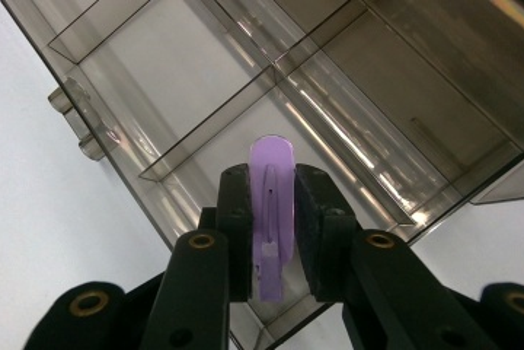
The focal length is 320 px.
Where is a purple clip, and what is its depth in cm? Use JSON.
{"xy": [271, 158], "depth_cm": 9.1}
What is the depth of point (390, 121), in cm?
12.2
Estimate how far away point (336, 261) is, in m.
0.075
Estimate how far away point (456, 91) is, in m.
0.120
